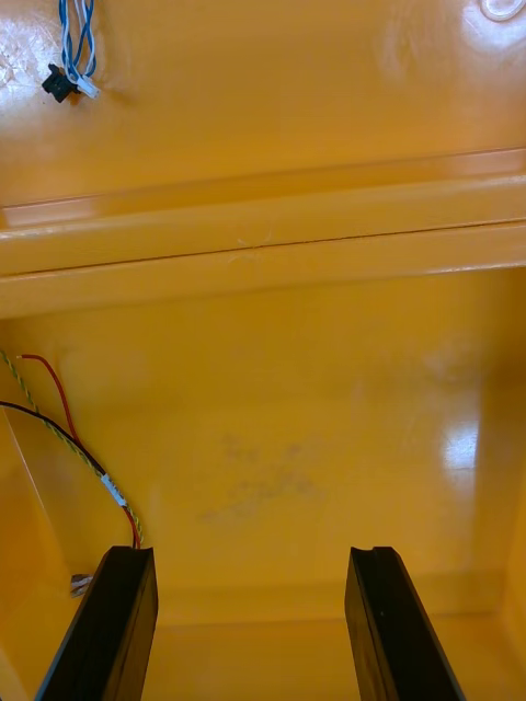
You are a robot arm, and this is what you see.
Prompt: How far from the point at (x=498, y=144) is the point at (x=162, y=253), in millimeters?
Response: 154

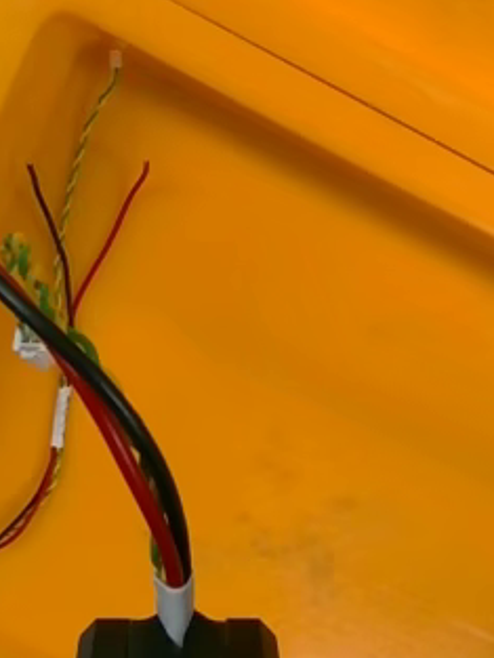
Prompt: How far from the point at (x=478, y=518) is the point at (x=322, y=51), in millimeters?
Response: 198

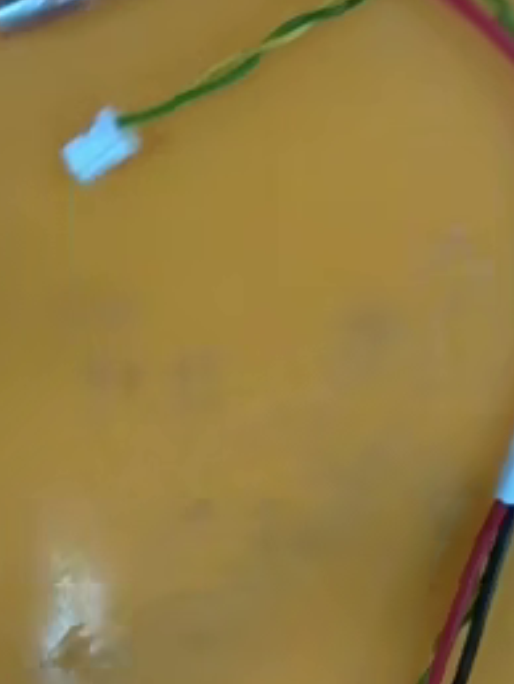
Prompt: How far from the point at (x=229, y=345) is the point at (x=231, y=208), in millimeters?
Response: 19

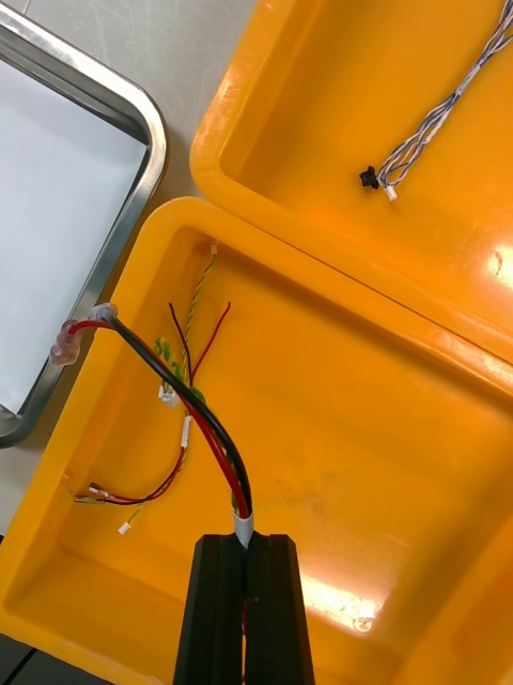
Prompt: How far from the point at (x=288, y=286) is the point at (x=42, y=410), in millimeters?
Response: 188

